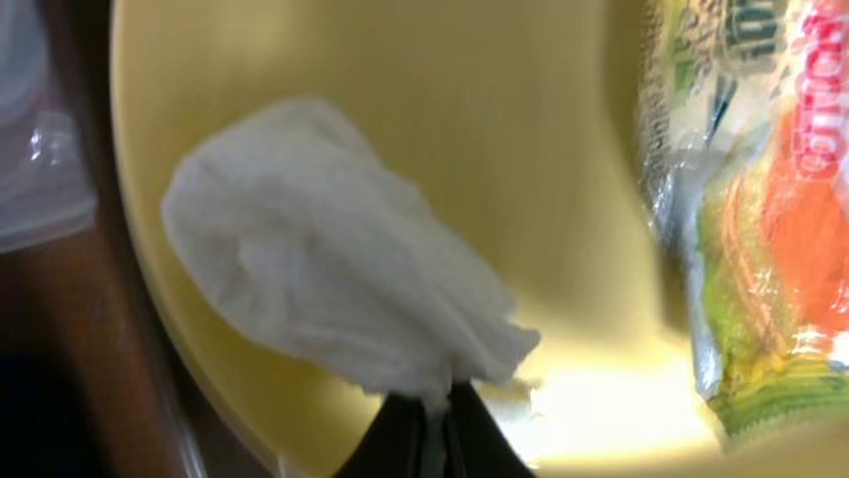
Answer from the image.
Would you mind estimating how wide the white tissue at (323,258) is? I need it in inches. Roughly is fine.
About 2 in, judging by the image.

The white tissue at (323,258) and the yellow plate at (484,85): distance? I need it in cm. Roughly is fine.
I'd say 5 cm.

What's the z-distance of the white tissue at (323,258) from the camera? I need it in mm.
85 mm.

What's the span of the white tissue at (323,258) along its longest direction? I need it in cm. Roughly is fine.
That's around 7 cm.

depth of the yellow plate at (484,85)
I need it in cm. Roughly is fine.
Close to 9 cm.

